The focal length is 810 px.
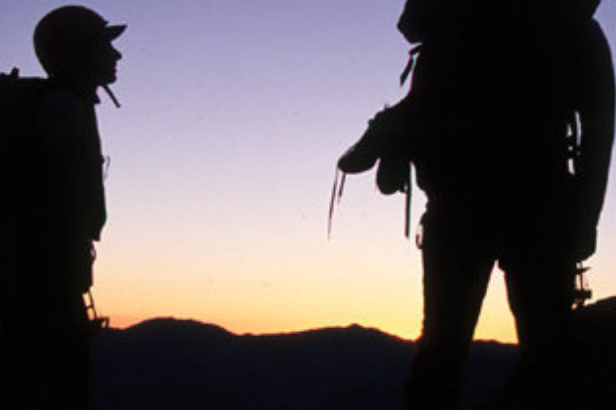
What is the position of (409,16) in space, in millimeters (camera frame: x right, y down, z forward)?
(381, -710, 3029)

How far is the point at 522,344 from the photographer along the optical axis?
9.01 feet

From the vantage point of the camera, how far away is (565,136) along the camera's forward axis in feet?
9.21

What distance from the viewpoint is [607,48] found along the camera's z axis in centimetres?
277

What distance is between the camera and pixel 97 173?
345 cm

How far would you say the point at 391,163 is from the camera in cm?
313

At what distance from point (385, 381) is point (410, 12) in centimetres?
7991

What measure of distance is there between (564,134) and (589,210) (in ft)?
0.90

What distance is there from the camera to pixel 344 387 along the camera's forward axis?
259 feet

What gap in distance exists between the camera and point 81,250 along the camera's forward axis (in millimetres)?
3374

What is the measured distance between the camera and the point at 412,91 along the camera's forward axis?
300 centimetres

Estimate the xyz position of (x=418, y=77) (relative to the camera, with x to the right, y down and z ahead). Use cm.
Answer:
(41, -47, 298)

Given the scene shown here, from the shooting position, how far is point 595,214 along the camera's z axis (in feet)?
9.13

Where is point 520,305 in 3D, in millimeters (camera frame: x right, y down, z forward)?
(710, 332, 2735)

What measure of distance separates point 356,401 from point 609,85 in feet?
246

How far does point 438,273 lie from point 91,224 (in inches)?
58.7
